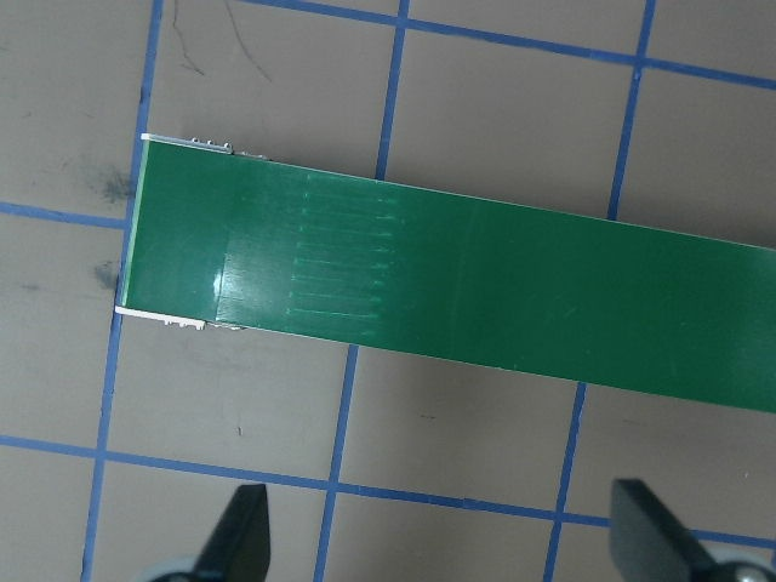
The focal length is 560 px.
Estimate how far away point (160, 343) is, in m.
0.576
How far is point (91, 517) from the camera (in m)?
0.583
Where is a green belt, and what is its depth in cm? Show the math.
Pixel: (246, 241)
Opposite edges: (446, 357), (474, 197)
Size in pixels = √((474 - 446)² + (357 - 197)²) = 162 px
True size ≈ 14.7 cm
Depth = focal length × true size / size in pixels = 560 × 14.7 / 162 = 50.8 cm
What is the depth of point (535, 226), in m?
0.508
